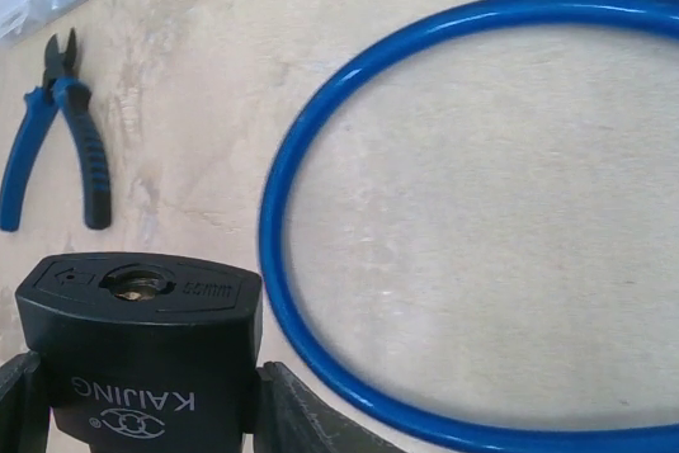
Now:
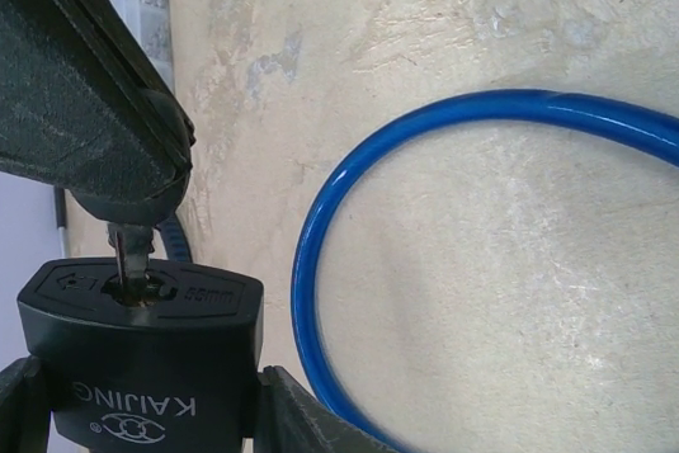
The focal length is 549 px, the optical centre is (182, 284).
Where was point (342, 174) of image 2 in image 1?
[343, 79]
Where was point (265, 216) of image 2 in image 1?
[225, 122]
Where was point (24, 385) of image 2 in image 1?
on the gripper
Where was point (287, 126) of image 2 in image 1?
[269, 16]
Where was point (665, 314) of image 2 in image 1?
out of view
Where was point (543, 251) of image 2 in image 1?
[602, 178]
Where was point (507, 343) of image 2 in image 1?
[541, 277]
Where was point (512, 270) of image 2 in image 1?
[558, 198]
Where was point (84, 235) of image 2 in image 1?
out of view
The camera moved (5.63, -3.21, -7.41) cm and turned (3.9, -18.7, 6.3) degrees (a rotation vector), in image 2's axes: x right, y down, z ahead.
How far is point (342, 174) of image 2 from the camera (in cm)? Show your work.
In image 1: (343, 79)
Lens distortion: small
Corrected for the turn = (343, 79) rotated by (-3.9, 18.7, -6.3) degrees = (532, 63)
Disparity in x = 532 − 342 = 190 px
Pixels from centre = 532 − 182 = 350 px
Depth = (focal length × move right − pixels from centre × move ahead) / disparity = (549 × 5.63 − 350 × (-7.41)) / 190 = (3090.87 − (-2593.5)) / 190 = 5684.37 / 190 = 29.9 cm
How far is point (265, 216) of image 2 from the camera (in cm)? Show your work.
In image 1: (225, 122)
Lens distortion: small
Corrected for the turn = (225, 122) rotated by (-3.9, 18.7, -6.3) degrees = (396, 137)
Disparity in x = 396 − 265 = 131 px
Pixels from centre = 396 − 182 = 214 px
Depth = (focal length × move right − pixels from centre × move ahead) / disparity = (549 × 5.63 − 214 × (-7.41)) / 131 = (3090.87 − (-1585.74)) / 131 = 4676.61 / 131 = 35.7 cm
